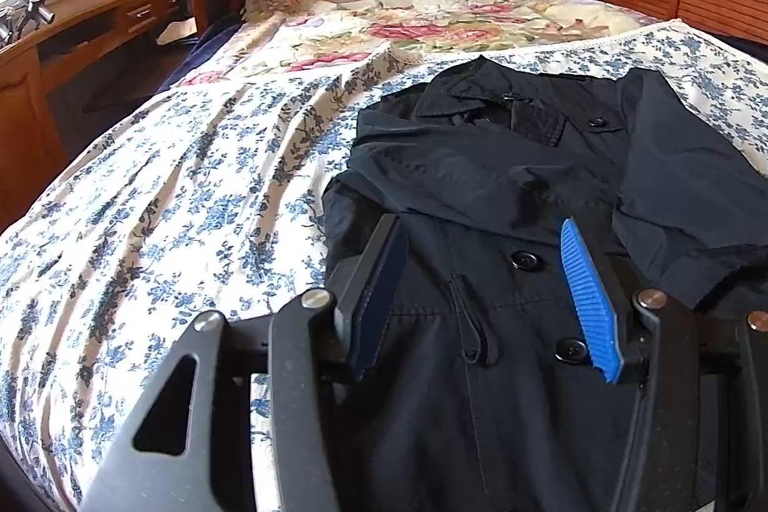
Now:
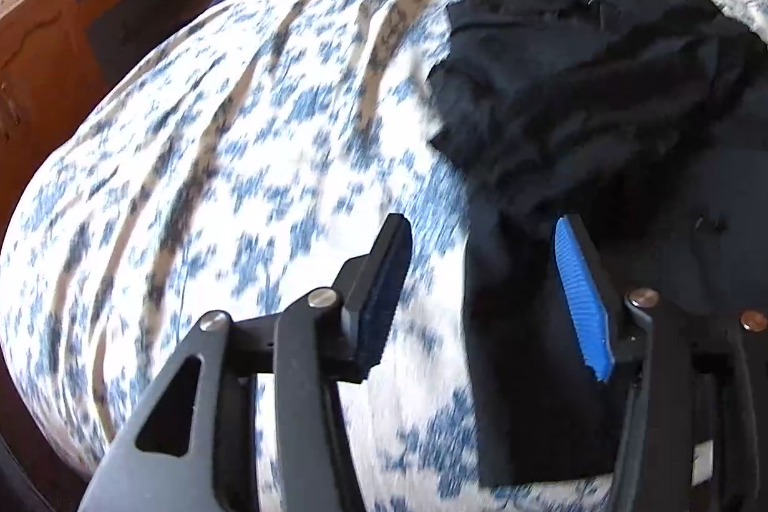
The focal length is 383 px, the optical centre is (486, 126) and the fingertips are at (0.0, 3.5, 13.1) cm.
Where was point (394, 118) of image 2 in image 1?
[287, 235]
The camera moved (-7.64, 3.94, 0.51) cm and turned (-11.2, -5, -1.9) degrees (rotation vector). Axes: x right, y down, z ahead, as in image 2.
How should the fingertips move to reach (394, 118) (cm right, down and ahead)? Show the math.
Match in image 1: (287, 235)
Lens distortion: too large to triangulate
Estimated depth: about 33.5 cm
Right of the camera: about -8.2 cm
Down from the camera: about -0.7 cm
Offset = (right, down, depth) - fingertips = (-8.2, -0.7, 33.5) - (0.0, 3.5, 13.1) = (-8.2, -4.2, 20.4) cm
Between the fingers? no
